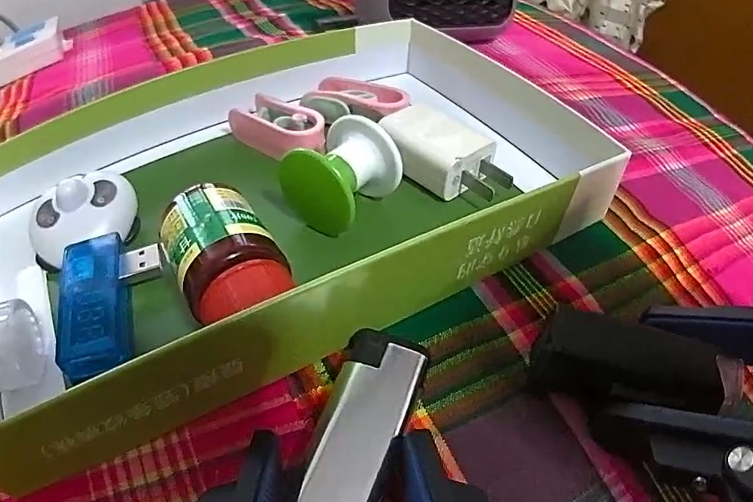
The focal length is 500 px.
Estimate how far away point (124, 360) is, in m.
0.133
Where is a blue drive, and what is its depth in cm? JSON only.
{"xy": [95, 309], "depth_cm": 13.7}
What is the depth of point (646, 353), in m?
0.115
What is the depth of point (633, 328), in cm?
12.1
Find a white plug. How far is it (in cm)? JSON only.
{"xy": [439, 146], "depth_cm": 17.7}
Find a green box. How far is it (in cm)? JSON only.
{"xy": [412, 247], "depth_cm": 12.6}
